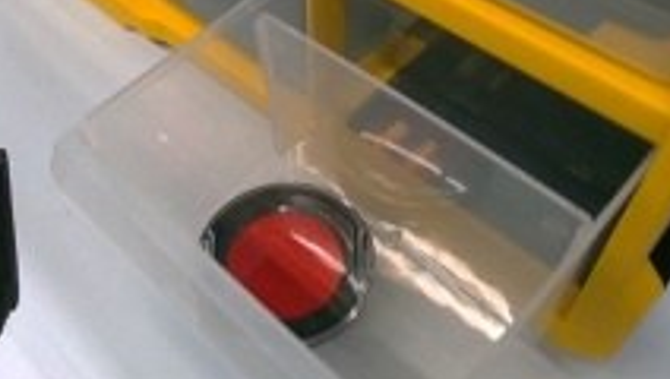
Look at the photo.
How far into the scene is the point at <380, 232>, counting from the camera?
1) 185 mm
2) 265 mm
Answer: 2
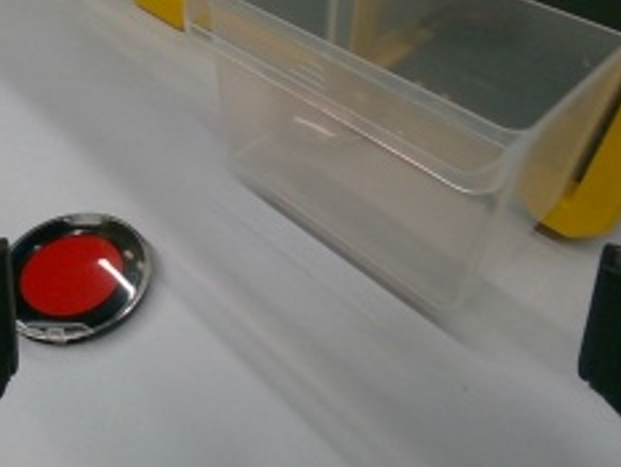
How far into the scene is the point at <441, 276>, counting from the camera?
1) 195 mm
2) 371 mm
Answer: 1
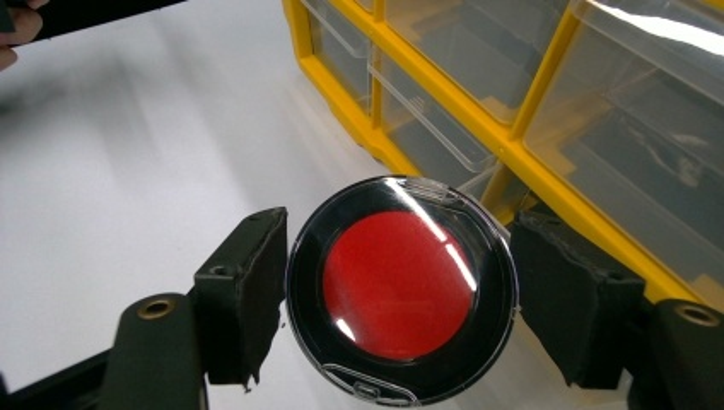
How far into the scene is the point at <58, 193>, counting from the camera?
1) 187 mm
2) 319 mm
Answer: 2
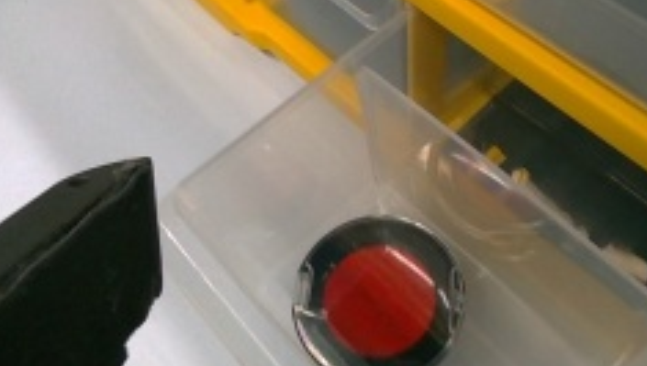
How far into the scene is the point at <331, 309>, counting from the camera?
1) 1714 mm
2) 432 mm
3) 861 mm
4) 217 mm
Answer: 4
